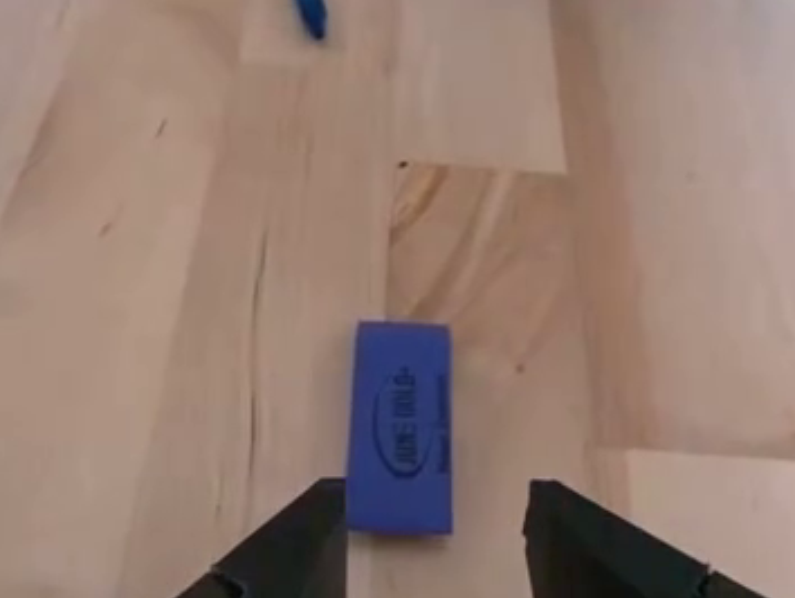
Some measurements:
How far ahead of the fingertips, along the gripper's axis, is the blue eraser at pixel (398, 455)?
0.033 metres forward.
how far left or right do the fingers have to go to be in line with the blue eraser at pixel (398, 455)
Close to 0.006 metres left.
